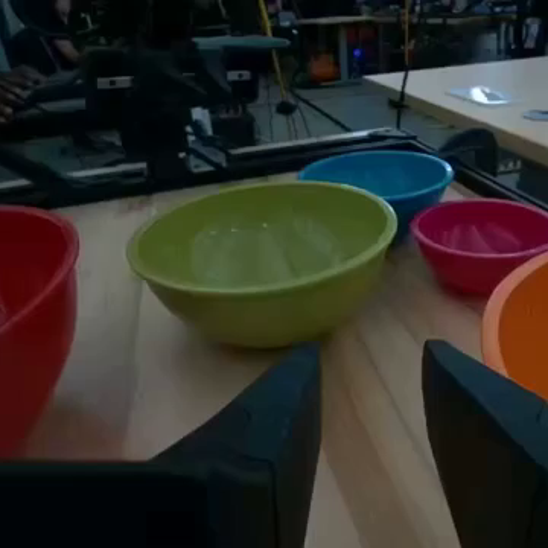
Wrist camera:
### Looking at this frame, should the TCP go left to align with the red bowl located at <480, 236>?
nope

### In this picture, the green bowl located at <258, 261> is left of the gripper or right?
left

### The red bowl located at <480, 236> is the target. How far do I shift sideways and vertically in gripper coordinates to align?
right: 5.1 inches; down: 2.5 inches

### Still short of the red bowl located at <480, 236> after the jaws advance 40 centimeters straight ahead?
nope

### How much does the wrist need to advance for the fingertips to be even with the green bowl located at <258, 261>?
approximately 12.4 inches

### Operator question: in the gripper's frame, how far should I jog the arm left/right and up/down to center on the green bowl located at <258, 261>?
left: 2.6 inches; down: 3.3 inches

